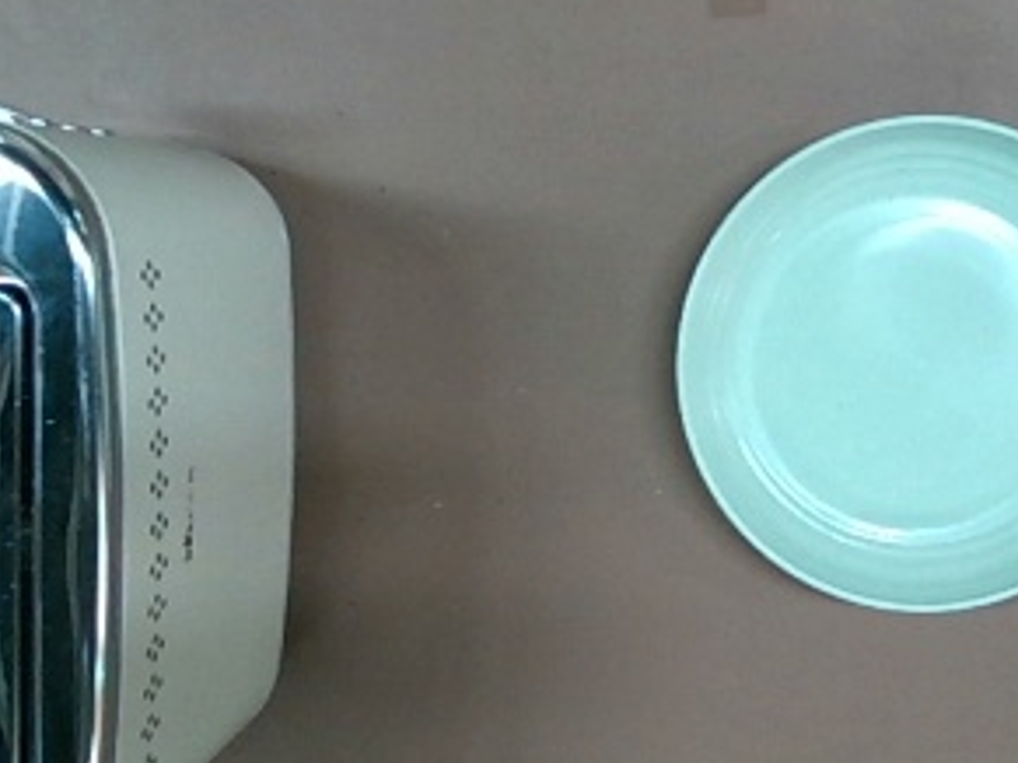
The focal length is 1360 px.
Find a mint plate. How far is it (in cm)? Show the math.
Pixel: (932, 365)
Opposite edges: (927, 117), (927, 610)
Size in the image = 610 - 117 = 493 px
Physical size ≈ 19.8 cm
Depth = focal length · physical size / size in the image = 1360 · 19.8 / 493 = 54.6 cm
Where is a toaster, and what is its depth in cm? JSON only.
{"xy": [176, 470], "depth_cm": 43.6}
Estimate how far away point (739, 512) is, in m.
0.55
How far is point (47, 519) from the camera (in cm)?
39.0
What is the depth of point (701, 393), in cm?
54.5
